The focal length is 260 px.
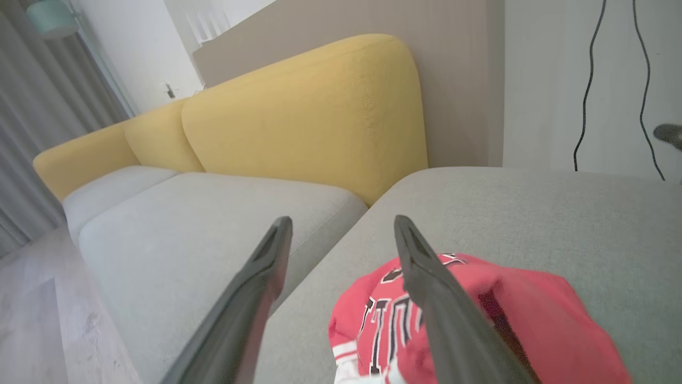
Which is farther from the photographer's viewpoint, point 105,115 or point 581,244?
point 105,115

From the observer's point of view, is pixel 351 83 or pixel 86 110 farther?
pixel 86 110

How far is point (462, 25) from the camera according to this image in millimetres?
660

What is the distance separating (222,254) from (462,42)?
0.793 metres

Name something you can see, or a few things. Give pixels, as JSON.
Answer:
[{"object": "garment", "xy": [532, 319]}]

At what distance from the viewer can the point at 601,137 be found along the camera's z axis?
775 millimetres

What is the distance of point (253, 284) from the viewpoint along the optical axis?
73 mm

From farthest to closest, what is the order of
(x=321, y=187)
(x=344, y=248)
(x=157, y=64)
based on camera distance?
(x=157, y=64), (x=321, y=187), (x=344, y=248)

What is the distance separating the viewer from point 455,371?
0.058 m

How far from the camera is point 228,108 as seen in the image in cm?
95.4

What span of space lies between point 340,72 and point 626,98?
817mm

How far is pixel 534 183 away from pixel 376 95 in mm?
380

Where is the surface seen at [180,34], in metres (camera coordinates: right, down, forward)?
(-0.879, -0.924, 1.383)

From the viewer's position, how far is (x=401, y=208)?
49.3 cm

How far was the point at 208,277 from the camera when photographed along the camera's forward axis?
48.9 centimetres

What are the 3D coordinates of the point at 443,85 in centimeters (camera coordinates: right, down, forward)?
(30.3, -35.1, 76.4)

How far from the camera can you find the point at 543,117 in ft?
2.762

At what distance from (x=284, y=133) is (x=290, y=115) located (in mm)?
75
